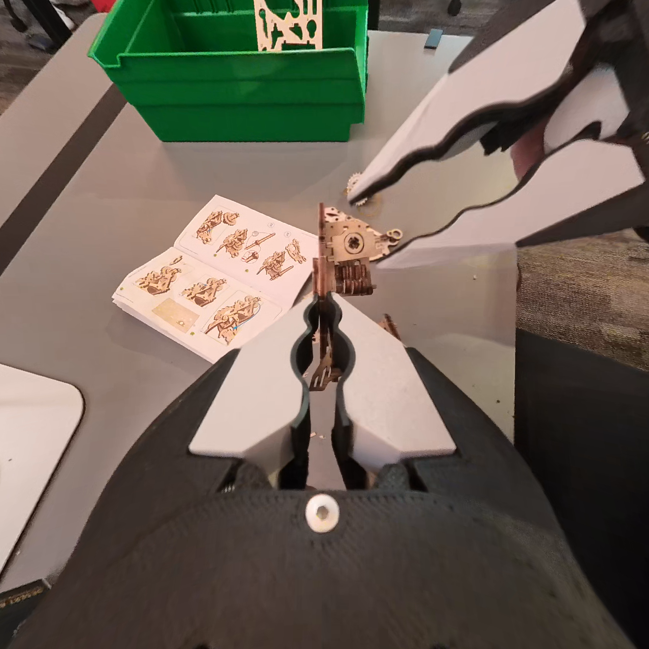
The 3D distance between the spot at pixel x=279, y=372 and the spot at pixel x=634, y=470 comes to 319 millimetres.
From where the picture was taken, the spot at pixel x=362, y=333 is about 102 millimetres away.
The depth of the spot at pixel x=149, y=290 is 276 millimetres.
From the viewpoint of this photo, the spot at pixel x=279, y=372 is 85 millimetres away.
